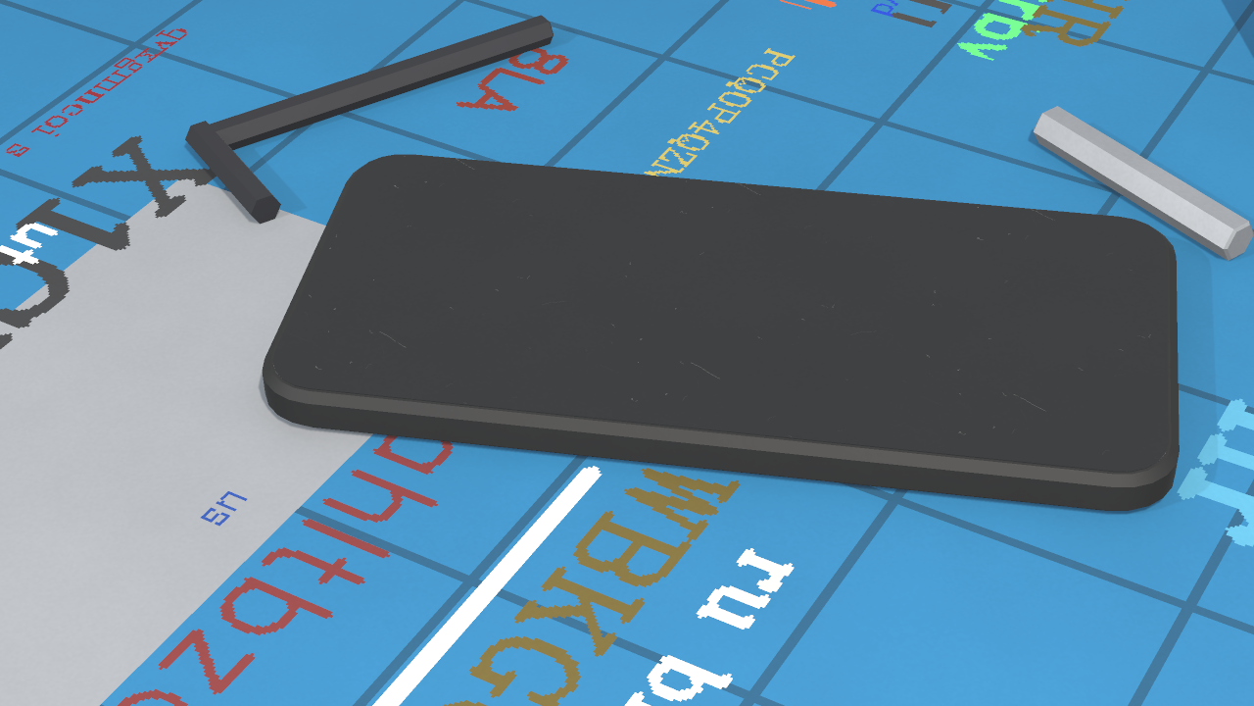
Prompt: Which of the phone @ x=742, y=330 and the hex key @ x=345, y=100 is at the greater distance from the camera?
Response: The hex key, it's more distant.

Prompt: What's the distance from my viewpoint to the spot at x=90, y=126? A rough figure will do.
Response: The depth is 472 mm.

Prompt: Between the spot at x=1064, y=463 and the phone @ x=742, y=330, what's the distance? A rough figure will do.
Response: Looks like 61 mm.

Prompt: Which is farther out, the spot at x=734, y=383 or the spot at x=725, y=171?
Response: That's the spot at x=725, y=171.

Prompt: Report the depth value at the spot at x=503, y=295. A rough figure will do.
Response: The camera is 413 mm from the spot at x=503, y=295.

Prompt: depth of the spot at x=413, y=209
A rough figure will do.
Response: I'd say 434 mm.

